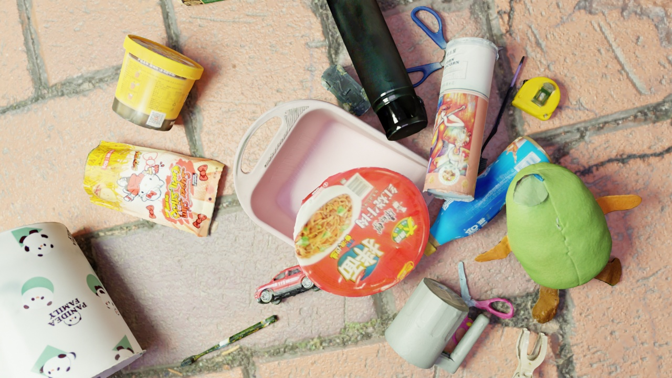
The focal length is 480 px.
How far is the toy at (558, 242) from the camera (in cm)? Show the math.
Edge pixels: (591, 192), (533, 319)
Actual span ~ 18.9 cm
Span in pixels = sqrt((591 - 533)**2 + (319 - 192)**2) = 140 px
Distance from the camera = focal length * actual span / span in pixels = 480 * 18.9 / 140 = 64.8 cm
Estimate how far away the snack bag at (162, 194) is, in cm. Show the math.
Edge pixels: (84, 169), (216, 200)
Actual span ~ 22.0 cm
Span in pixels = sqrt((216 - 84)**2 + (200 - 169)**2) = 136 px
Distance from the camera = focal length * actual span / span in pixels = 480 * 22.0 / 136 = 77.6 cm
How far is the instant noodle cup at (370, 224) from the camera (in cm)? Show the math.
Edge pixels: (293, 230), (429, 230)
Actual span ~ 19.2 cm
Span in pixels = 429 - 293 = 136 px
Distance from the camera = focal length * actual span / span in pixels = 480 * 19.2 / 136 = 67.8 cm
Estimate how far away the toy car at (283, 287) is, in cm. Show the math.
Edge pixels: (254, 297), (309, 279)
Actual span ~ 9.1 cm
Span in pixels = sqrt((309 - 254)**2 + (297 - 279)**2) = 58 px
Distance from the camera = focal length * actual span / span in pixels = 480 * 9.1 / 58 = 75.3 cm
